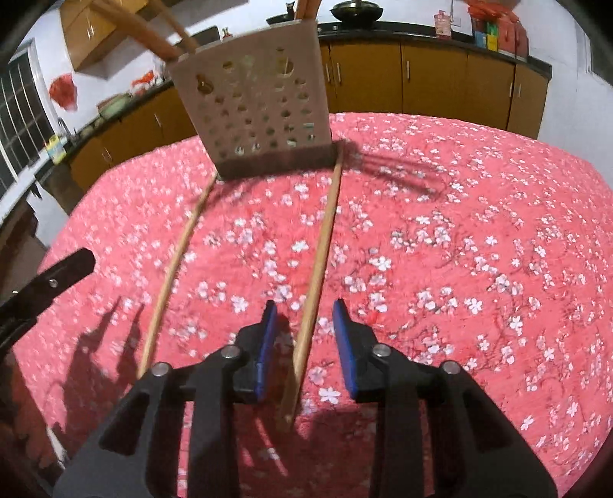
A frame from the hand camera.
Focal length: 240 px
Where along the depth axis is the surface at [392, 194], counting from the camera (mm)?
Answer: 183mm
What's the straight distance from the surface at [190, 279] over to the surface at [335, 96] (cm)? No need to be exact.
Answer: 130cm
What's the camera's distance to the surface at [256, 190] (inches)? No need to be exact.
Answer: 8in
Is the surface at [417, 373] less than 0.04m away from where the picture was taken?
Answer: Nope
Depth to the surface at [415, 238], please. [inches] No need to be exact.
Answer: 6in
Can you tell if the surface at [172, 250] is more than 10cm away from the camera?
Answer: Yep
